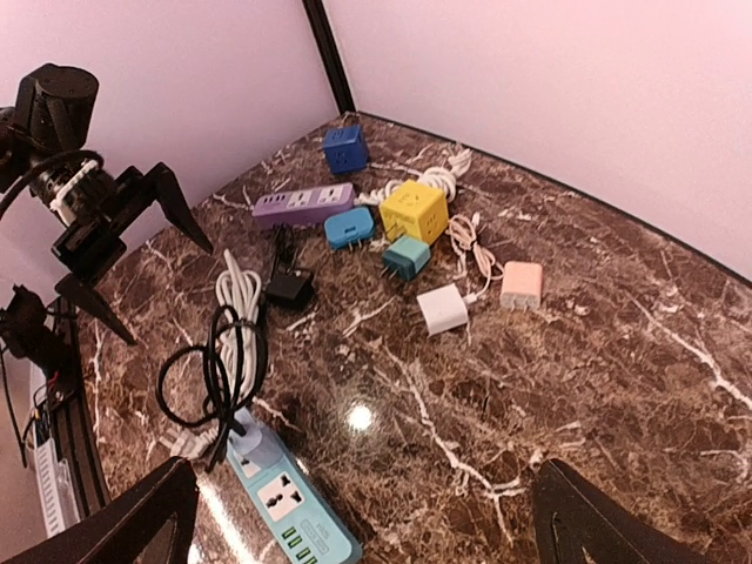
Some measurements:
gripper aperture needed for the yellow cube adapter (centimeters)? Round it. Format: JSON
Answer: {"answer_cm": 9}
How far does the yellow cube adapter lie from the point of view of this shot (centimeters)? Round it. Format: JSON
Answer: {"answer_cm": 45}
